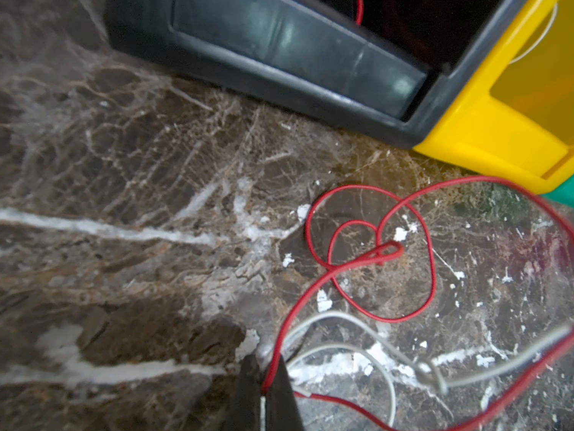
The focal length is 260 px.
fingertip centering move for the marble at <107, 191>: left by 5.2 cm / up by 5.8 cm
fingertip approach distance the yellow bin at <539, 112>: 10.8 cm
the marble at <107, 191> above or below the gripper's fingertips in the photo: above
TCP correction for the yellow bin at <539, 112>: right by 17.3 cm / up by 7.4 cm
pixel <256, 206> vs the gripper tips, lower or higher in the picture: higher
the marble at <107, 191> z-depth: 8.6 cm
